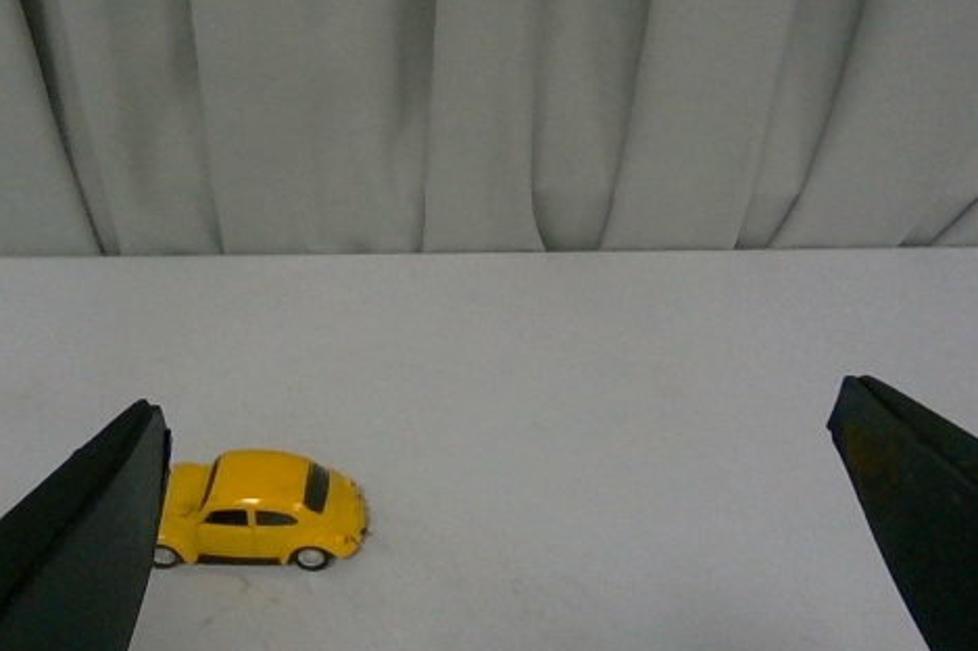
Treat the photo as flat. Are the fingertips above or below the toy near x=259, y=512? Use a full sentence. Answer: In the photo, the fingertips are above the toy near x=259, y=512.
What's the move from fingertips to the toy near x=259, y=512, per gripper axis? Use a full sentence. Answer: For the tool tip to get to the toy near x=259, y=512, move it 6.9 centimeters to the left, 22.1 centimeters down and 17.3 centimeters forward.
